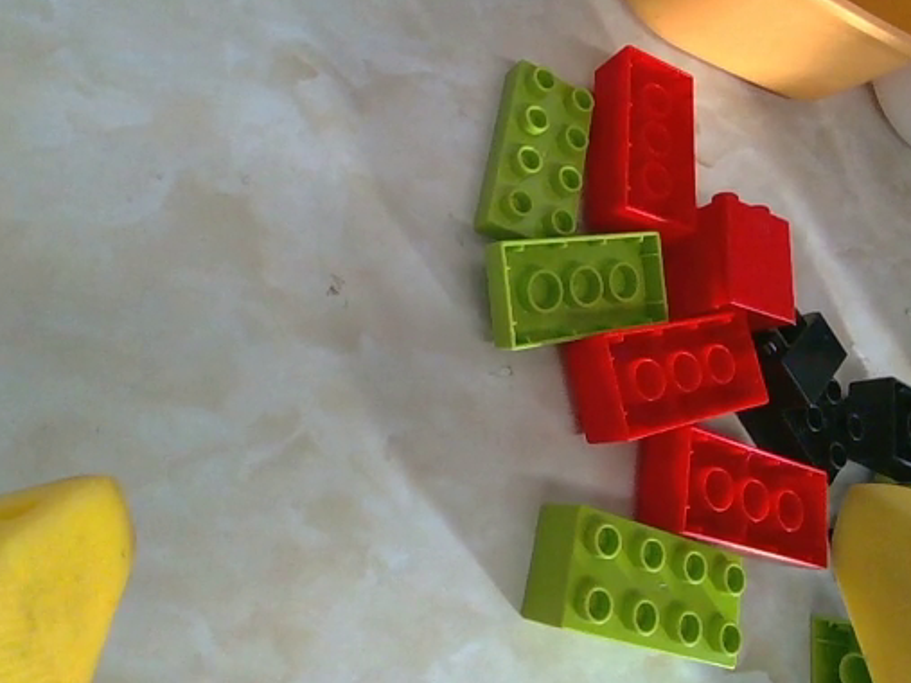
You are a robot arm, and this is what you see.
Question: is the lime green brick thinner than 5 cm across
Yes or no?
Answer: Yes

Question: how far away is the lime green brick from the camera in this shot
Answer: 19.4 cm

